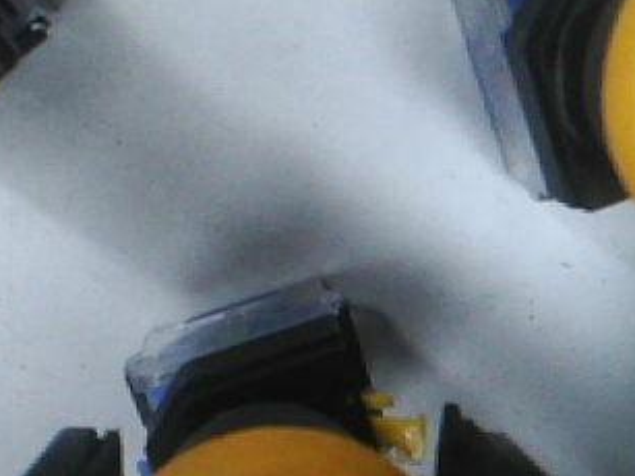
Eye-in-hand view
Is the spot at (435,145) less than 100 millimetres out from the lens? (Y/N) N
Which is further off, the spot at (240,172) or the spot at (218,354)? spot at (240,172)
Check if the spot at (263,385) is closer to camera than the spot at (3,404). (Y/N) Y
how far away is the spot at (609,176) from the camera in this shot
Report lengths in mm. 138
